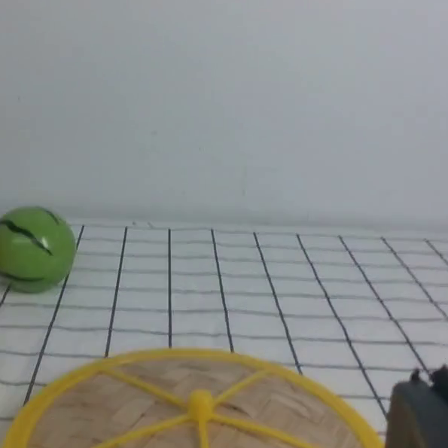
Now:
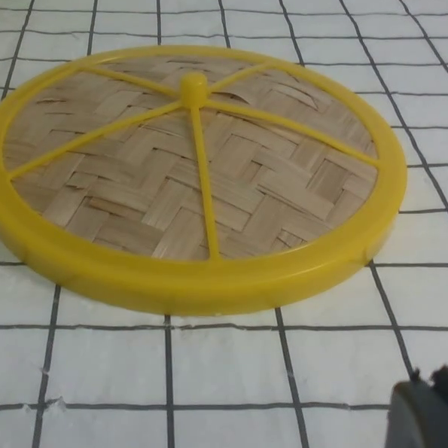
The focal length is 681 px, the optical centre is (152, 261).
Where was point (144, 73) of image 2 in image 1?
[156, 379]
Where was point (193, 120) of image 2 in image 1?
[200, 434]
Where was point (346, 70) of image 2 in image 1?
[338, 373]
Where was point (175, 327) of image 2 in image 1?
out of view
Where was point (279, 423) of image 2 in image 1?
out of view
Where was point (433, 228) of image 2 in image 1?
out of view
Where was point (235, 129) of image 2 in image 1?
[238, 441]
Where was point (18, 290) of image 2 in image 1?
out of view
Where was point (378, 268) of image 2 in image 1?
out of view
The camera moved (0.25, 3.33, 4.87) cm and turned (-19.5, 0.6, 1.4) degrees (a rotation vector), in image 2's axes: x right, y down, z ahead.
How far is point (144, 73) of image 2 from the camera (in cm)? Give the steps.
Match in image 1: (156, 379)
Lens distortion: small
With the camera's turn undone = (156, 379) rotated by (19.5, -0.6, -1.4) degrees = (149, 145)
Parallax in y = 145 - 73 = 72 px
Pixels from centre = 145 - 261 = -116 px
Depth = (focal length × move down - pixels from centre × move ahead) / parallax = (681 × 3.33 - (-116) × 4.87) / 72 = (2267.73 - (-564.92)) / 72 = 2832.65 / 72 = 39.3 cm
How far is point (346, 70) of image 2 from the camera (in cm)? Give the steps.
Match in image 1: (338, 373)
Lens distortion: small
With the camera's turn undone = (338, 373) rotated by (19.5, -0.6, -1.4) degrees = (331, 134)
Parallax in y = 134 - 70 = 64 px
Pixels from centre = 134 - 261 = -127 px
Depth = (focal length × move down - pixels from centre × move ahead) / parallax = (681 × 3.33 - (-127) × 4.87) / 64 = (2267.73 - (-618.49)) / 64 = 2886.22 / 64 = 45.1 cm
